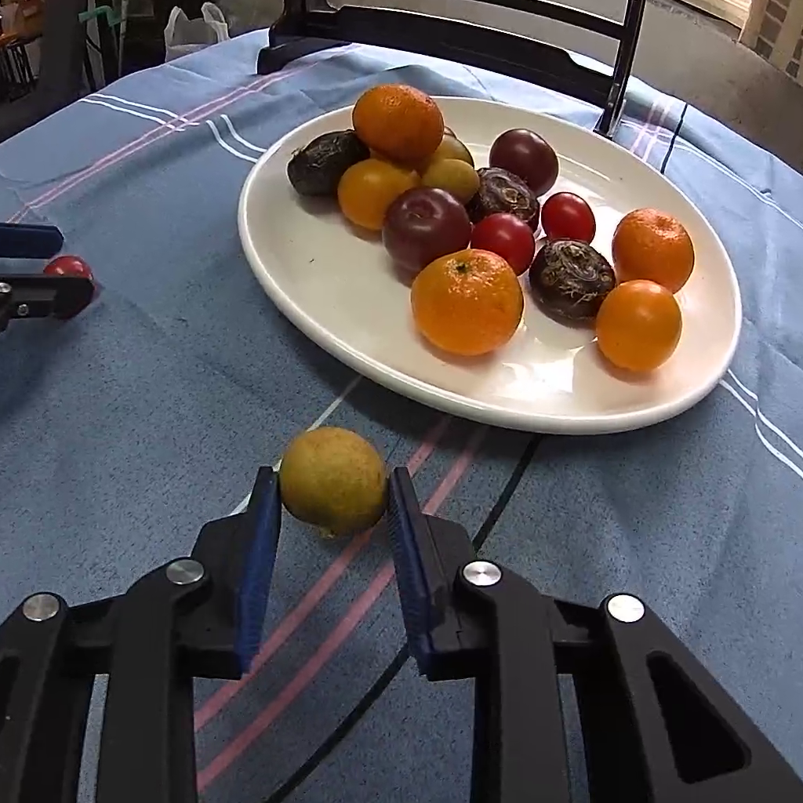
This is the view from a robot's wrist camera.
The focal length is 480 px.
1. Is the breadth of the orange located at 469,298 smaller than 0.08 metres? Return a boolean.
true
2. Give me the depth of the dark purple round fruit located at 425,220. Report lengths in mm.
192 millimetres
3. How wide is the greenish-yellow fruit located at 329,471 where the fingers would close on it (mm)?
26 millimetres
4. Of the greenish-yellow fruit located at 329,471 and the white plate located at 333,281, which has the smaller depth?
the greenish-yellow fruit
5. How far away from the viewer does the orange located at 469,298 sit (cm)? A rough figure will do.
17 centimetres
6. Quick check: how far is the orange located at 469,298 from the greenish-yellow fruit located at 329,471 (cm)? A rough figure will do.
9 centimetres
